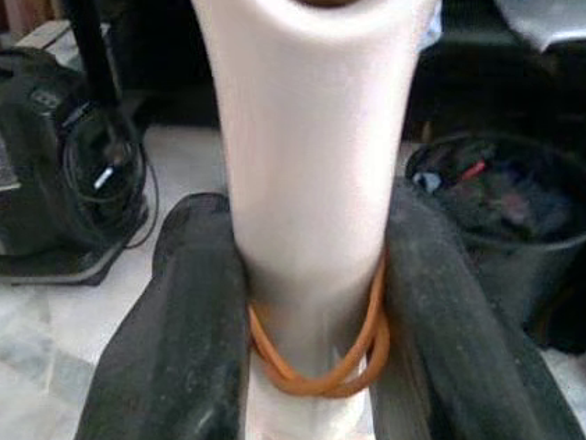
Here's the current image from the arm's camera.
(1) What's the z-distance of the spot at pixel column 567, row 341 from the camera? In mm, please. Reply in plain English.
Solution: It's roughly 961 mm from the lens.
(2) Along the viewing direction, how far away is the spot at pixel column 281, row 198? In mm, please. Reply in plain English.
Solution: Somewhere near 67 mm.
(3) Which is further off, the spot at pixel column 469, row 11 or the spot at pixel column 134, row 174? Reply in plain English.
Solution: The spot at pixel column 134, row 174 lies farther out.
(4) Which has more distance from the camera: the spot at pixel column 34, row 348 or the spot at pixel column 259, row 279? Reply in plain English.
Solution: It would be the spot at pixel column 34, row 348.
(5) the camera and the spot at pixel column 48, row 305 less than 500 mm apart?
Solution: no
